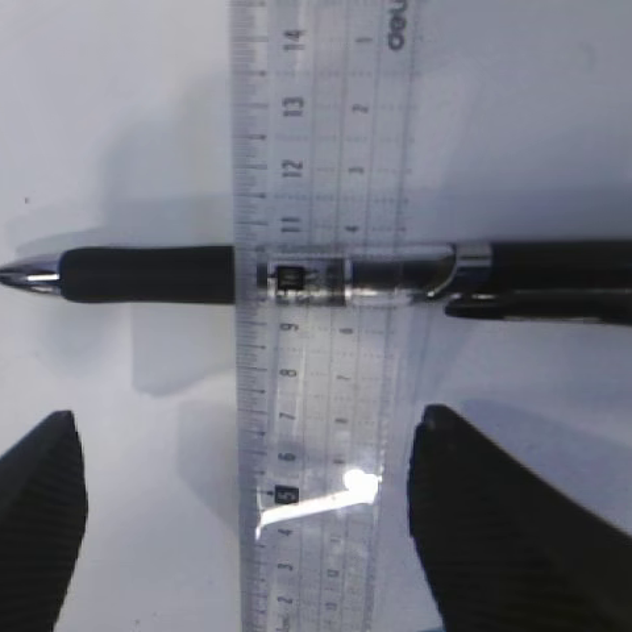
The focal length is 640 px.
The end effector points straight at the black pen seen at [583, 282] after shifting 58 mm to the right and 29 mm up.
